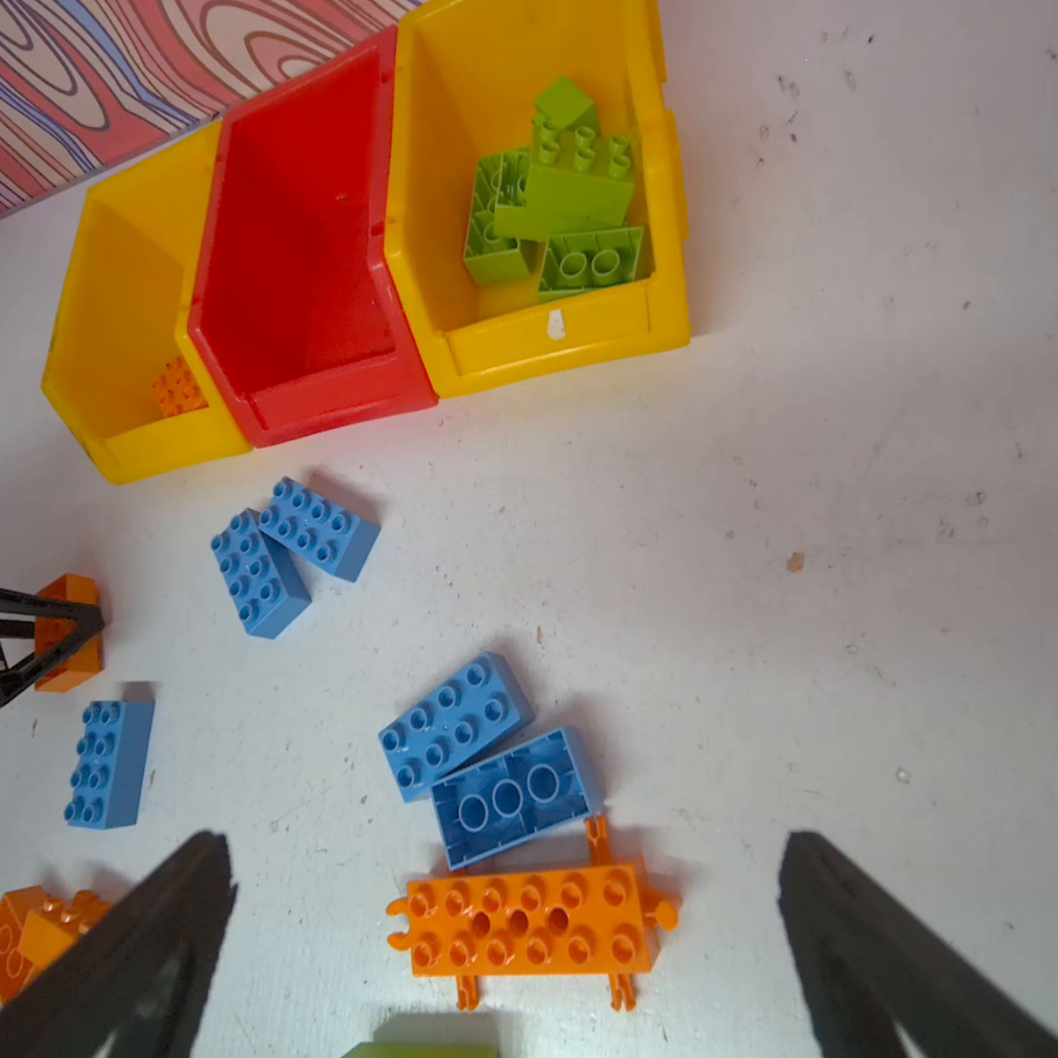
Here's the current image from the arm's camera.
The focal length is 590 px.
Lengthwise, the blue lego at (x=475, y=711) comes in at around 67 mm.
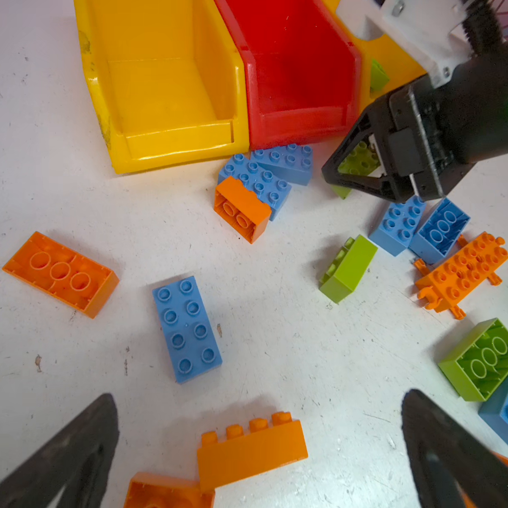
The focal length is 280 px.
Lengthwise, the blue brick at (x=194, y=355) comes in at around 64 mm.
